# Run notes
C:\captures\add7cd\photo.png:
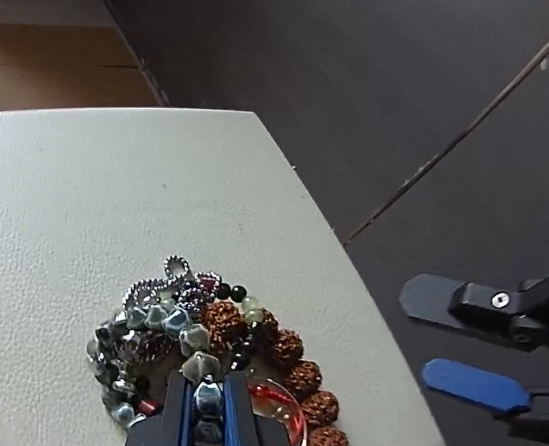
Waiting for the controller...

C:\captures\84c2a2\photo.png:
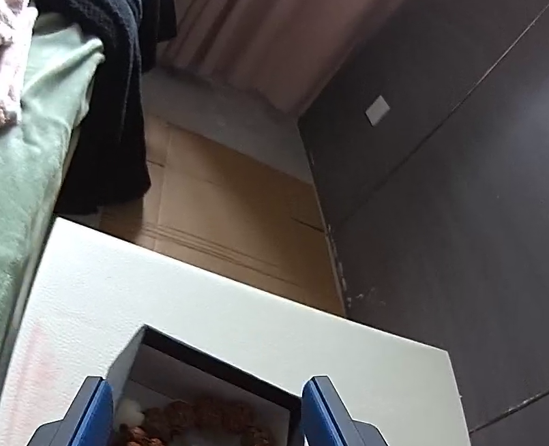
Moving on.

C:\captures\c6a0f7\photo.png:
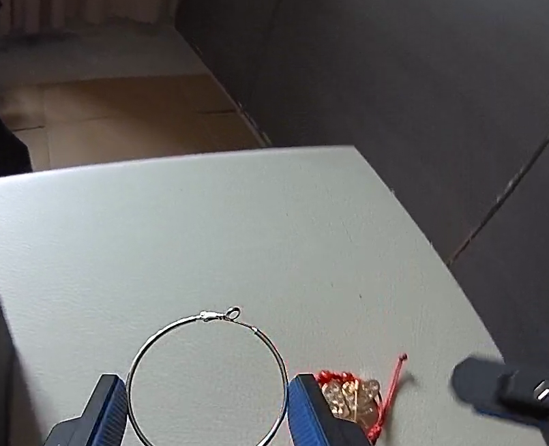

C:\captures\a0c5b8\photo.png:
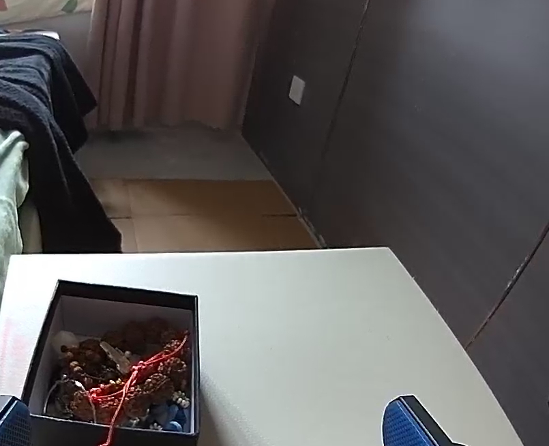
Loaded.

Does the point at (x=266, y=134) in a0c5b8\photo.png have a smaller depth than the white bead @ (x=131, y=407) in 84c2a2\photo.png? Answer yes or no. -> No.
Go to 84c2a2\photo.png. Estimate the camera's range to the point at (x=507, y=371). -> ~0.688m.
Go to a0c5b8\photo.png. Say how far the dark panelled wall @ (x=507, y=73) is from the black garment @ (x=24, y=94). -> ~0.909m.
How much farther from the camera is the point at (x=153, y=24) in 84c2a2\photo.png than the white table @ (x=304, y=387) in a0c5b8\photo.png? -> 0.642m.
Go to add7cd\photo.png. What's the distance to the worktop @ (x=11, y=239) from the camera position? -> ~0.159m.
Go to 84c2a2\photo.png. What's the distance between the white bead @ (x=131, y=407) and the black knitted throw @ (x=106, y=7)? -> ~0.551m.
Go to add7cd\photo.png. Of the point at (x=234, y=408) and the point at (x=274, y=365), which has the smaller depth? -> The point at (x=234, y=408).
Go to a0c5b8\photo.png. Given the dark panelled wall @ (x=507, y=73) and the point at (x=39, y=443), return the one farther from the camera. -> The dark panelled wall @ (x=507, y=73).
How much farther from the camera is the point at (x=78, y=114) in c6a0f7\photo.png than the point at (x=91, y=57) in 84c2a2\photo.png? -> 0.545m.
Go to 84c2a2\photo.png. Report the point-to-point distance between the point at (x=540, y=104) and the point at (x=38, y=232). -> ~1.014m.
